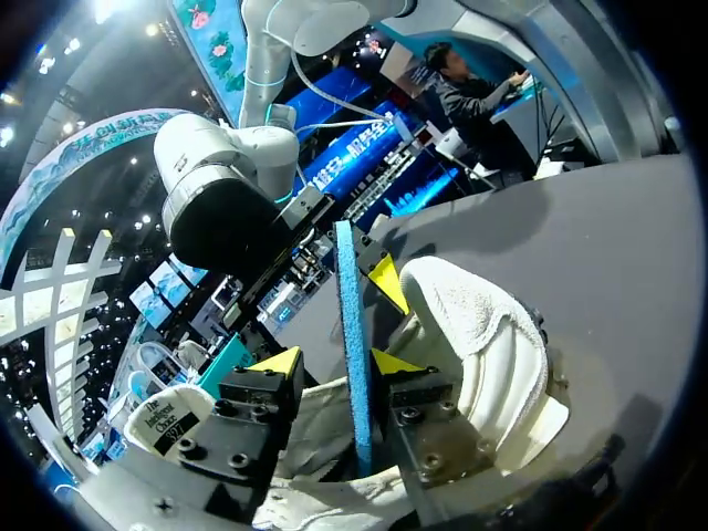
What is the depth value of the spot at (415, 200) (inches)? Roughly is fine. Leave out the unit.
91

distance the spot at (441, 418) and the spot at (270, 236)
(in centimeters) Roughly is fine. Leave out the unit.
16

